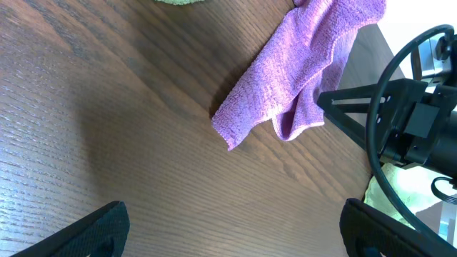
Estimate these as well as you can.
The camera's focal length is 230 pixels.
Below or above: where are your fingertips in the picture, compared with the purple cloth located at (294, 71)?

below

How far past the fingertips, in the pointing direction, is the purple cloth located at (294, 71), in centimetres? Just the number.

19.5

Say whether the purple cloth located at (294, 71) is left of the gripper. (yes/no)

no

